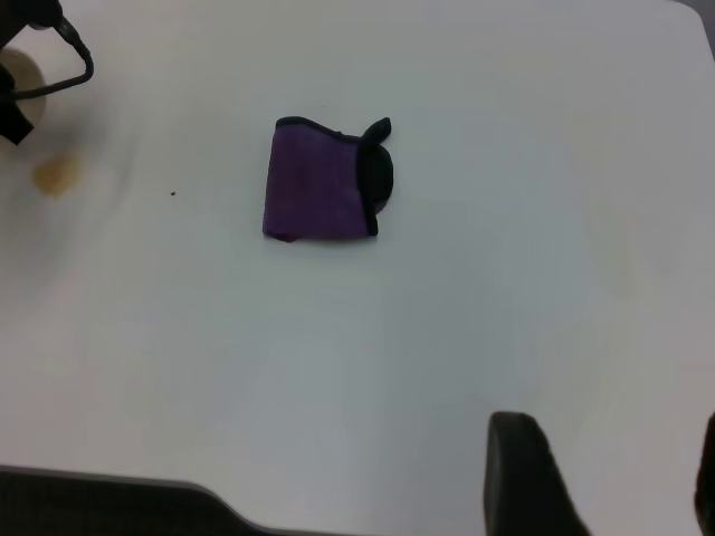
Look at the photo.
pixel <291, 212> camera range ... 56 cm
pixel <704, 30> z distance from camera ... 73 cm
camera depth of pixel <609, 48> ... 71 cm
